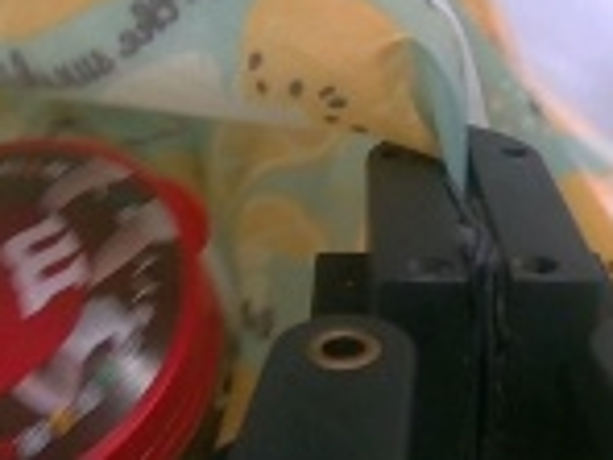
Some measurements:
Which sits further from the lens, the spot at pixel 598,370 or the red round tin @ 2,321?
The red round tin @ 2,321.
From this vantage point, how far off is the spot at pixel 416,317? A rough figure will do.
8 centimetres.
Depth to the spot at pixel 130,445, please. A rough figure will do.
12 centimetres.
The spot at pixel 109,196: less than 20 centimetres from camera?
Yep.
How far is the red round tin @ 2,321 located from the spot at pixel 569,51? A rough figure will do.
18 centimetres.
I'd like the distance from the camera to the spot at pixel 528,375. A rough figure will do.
8 centimetres.
